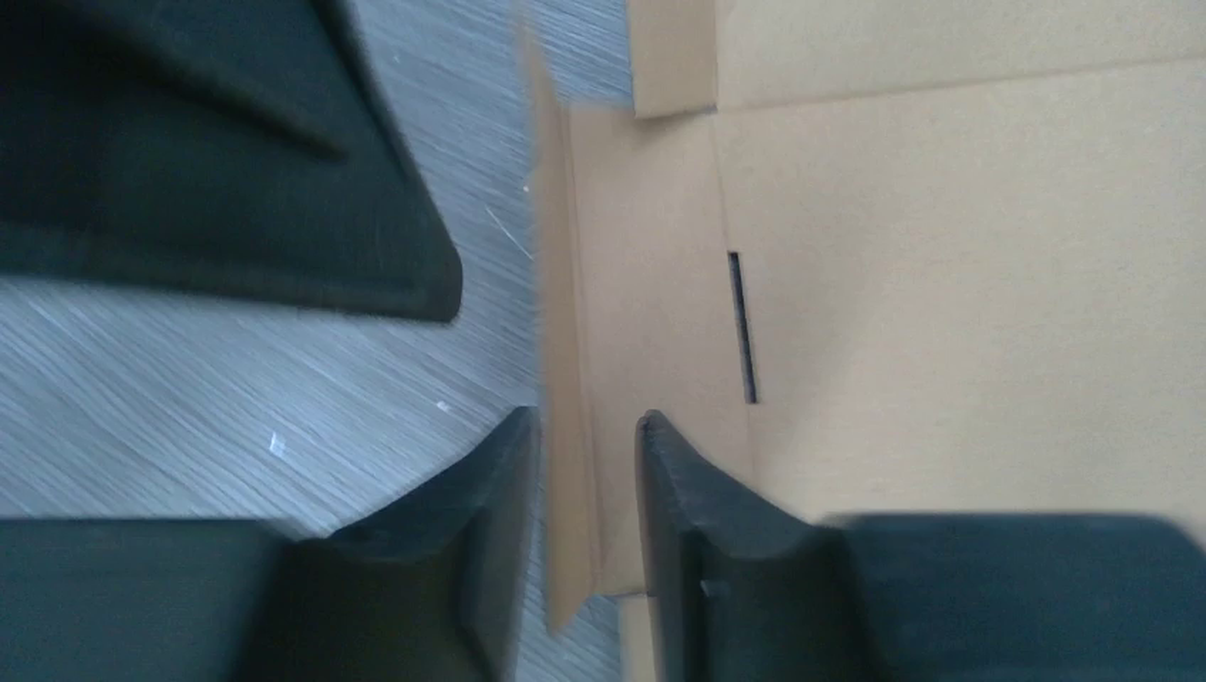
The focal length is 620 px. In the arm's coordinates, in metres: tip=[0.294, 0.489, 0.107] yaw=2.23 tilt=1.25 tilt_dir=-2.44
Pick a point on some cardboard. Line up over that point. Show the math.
Cardboard: at (952, 206)
Going straight down, the gripper lands at: (613, 480)
Gap right in the picture ≈ 0.141 m
Gap up in the picture ≈ 0.108 m
Picture right, in the arm's axes = (cos(yaw), sin(yaw)) = (cos(2.23), sin(2.23)) = (-0.612, 0.790)
Picture up, in the arm's axes = (-sin(yaw), cos(yaw)) = (-0.790, -0.612)
Move = gap right × picture right + gap up × picture up = 0.141 × (-0.612, 0.790) + 0.108 × (-0.790, -0.612) = (-0.172, 0.045) m
Target = tip + move = (0.294, 0.489) + (-0.172, 0.045) = (0.122, 0.534) m
Distance to move = √((-0.172)² + 0.045²) = 0.178 m
Lined up to begin with (within 0.02 m)? 0.178 ≥ 0.02, so no
